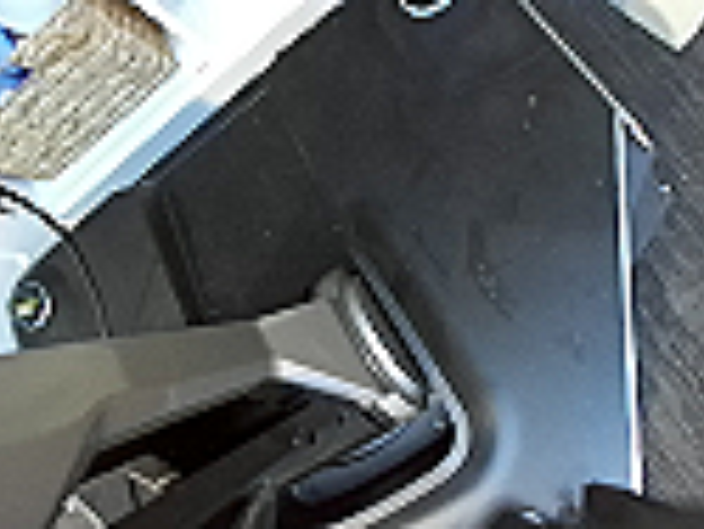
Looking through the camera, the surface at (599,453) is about 352mm away.
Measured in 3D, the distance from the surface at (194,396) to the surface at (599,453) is 297mm.
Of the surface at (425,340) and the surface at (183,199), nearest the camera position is the surface at (425,340).
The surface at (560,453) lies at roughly 360mm from the camera.
